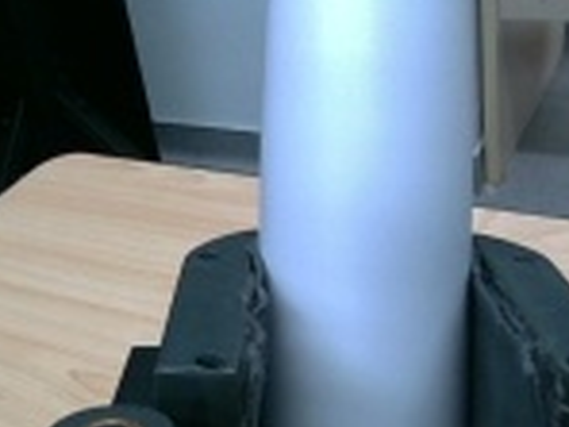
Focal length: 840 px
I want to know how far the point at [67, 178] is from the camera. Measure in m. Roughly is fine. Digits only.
0.6
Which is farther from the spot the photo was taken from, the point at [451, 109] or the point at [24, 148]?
point at [24, 148]
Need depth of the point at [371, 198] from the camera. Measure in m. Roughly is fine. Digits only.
0.1
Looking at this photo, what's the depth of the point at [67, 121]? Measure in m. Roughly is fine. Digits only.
1.4
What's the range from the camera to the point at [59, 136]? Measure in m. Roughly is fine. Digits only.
1.4
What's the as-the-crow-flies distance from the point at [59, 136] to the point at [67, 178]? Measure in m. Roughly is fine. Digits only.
0.9
